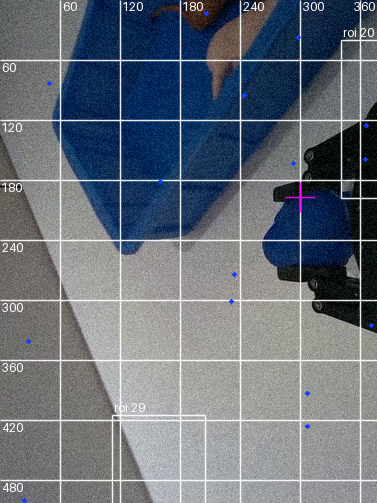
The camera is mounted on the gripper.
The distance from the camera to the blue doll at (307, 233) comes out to 0.14 metres.
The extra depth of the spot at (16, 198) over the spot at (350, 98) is 0.38 metres.
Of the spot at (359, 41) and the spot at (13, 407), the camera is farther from the spot at (13, 407).
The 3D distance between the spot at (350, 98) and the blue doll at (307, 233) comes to 0.11 metres.
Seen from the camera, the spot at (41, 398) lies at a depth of 0.39 metres.
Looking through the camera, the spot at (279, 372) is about 0.24 metres away.
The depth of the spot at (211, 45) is 0.21 metres.
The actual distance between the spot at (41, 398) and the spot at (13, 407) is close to 0.03 metres.
